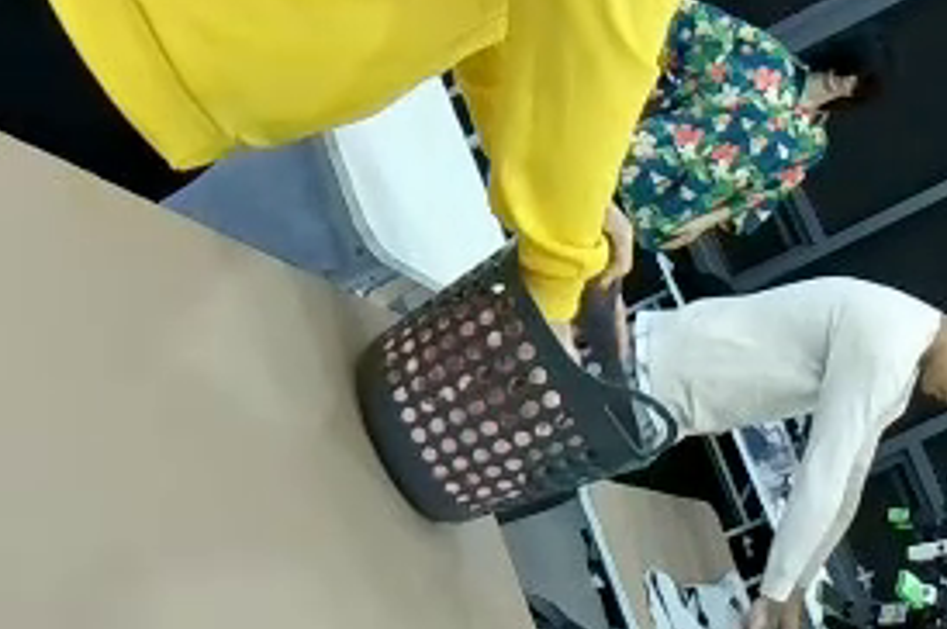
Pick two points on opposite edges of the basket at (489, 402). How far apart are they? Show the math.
True span: about 21.7 cm
Edge pixels: (456, 285), (556, 502)
Span in the image = sqrt((556 - 456)^2 + (502 - 285)^2) = 239 px
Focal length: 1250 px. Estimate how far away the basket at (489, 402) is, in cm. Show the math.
Distance = focal length * true span / span in the image = 1250 * 21.7 / 239 = 113.5 cm
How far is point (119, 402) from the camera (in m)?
0.776
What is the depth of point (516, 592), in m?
1.267
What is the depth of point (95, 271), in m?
0.815
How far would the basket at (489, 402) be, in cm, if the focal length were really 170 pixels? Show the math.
Distance = focal length * true span / span in the image = 170 * 21.7 / 239 = 15.4 cm
